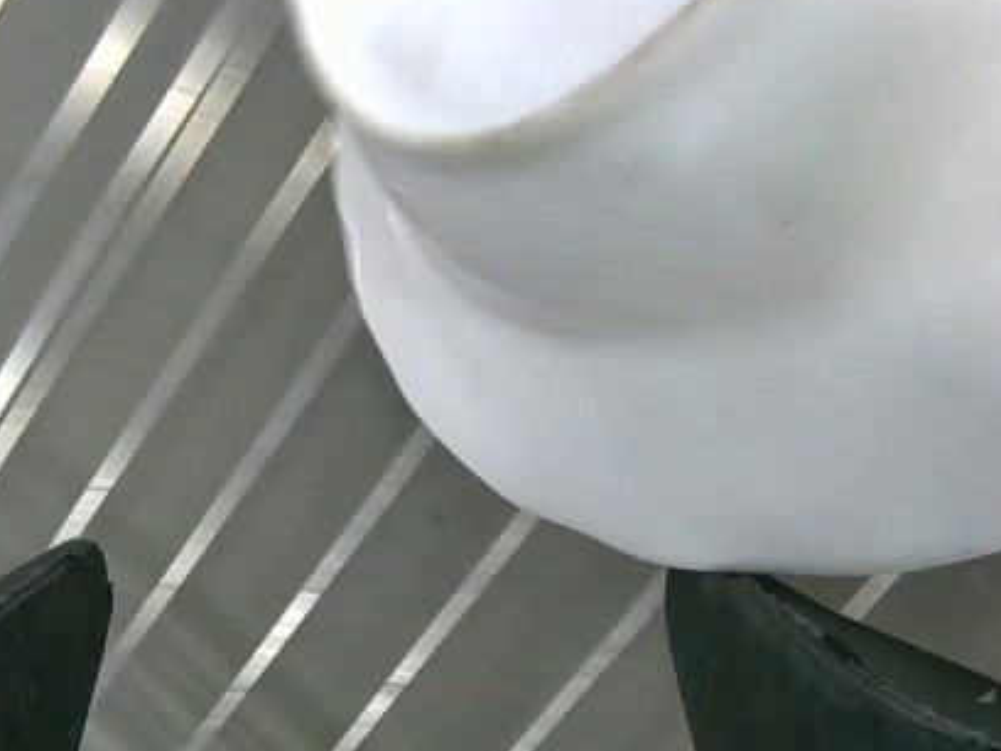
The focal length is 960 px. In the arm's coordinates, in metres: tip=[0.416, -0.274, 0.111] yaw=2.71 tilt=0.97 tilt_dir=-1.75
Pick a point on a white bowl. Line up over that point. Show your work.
White bowl: at (756, 217)
Spot straight below the gripper: (515, 536)
Error right in the picture ≈ 0.055 m
Error up in the picture ≈ 0.040 m
Picture right, in the arm's axes = (cos(yaw), sin(yaw)) = (cos(2.71), sin(2.71)) = (-0.908, 0.418)
Picture up, in the arm's axes = (-sin(yaw), cos(yaw)) = (-0.418, -0.908)
Move = error right × picture right + error up × picture up = 0.055 × (-0.908, 0.418) + 0.040 × (-0.418, -0.908) = (-0.067, -0.013) m
Target = tip + move = (0.416, -0.274) + (-0.067, -0.013) = (0.349, -0.287) m
Distance to move = √((-0.067)² + (-0.013)²) = 0.068 m
Lined up before the move (within 0.02 m)? 0.068 ≥ 0.02, so no
